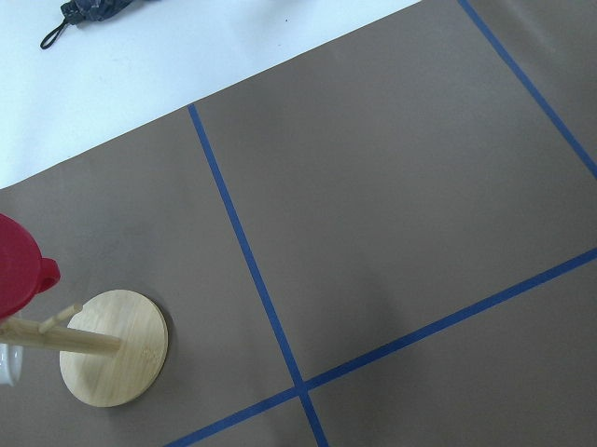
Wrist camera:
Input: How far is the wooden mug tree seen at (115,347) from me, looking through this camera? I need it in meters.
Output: 0.481
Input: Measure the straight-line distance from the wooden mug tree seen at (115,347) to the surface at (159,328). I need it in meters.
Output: 0.052
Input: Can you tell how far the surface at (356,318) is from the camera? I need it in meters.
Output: 0.474
